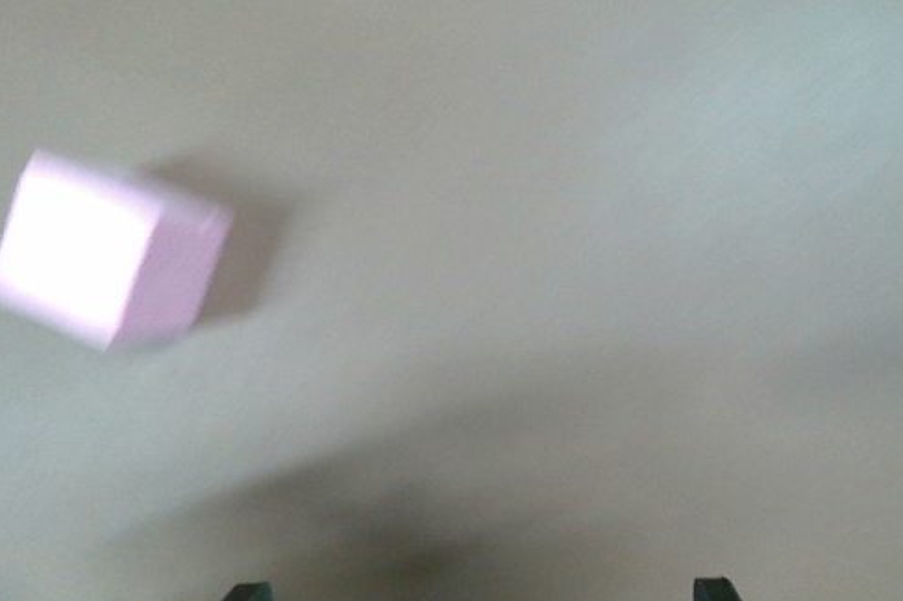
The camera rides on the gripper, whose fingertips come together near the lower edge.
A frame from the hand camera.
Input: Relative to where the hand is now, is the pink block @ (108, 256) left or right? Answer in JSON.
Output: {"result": "left"}
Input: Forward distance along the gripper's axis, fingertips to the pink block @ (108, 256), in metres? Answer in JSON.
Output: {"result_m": 0.145}
